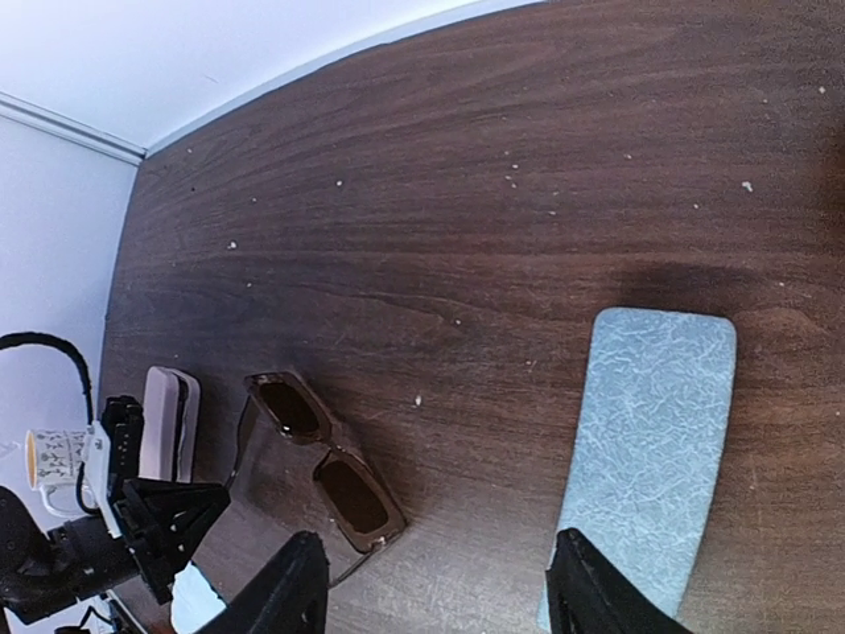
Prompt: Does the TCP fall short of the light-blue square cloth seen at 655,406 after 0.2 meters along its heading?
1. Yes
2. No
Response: 2

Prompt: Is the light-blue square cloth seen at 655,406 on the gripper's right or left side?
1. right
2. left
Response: 1

